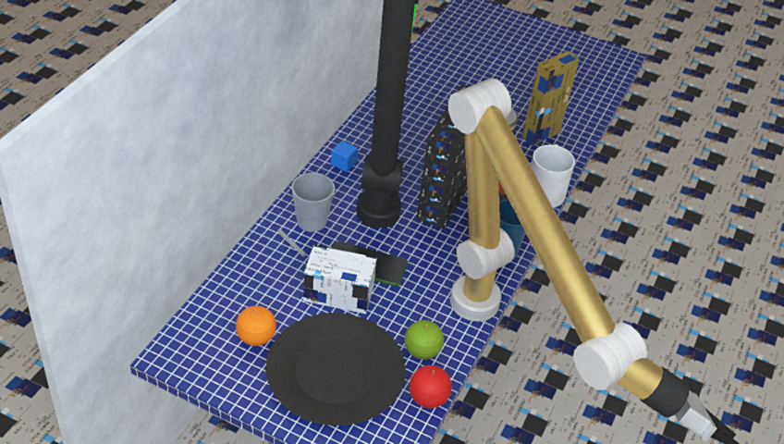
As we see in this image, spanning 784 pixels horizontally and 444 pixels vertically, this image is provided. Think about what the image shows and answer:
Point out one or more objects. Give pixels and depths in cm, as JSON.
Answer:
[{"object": "cube", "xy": [344, 155], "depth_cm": 206.8}]

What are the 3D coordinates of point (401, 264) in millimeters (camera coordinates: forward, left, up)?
(1912, -18, -79)

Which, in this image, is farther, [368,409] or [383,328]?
[383,328]

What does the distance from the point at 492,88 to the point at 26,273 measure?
811 mm

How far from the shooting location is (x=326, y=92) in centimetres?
253.4

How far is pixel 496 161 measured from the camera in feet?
5.100

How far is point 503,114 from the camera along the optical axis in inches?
63.60

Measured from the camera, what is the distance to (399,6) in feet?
5.234

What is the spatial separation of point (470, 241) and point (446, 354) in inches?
8.07

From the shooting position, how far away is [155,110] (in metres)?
1.820

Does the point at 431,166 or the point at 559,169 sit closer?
the point at 431,166

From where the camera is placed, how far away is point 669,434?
262.6 cm

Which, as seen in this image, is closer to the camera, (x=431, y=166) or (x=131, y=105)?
(x=131, y=105)

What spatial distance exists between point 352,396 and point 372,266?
240 mm

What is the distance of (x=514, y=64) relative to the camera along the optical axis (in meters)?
2.413

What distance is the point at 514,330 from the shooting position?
282.7 cm

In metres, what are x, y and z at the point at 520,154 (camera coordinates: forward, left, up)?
(1.552, -0.197, 0.103)

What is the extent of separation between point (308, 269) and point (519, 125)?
69.9 cm
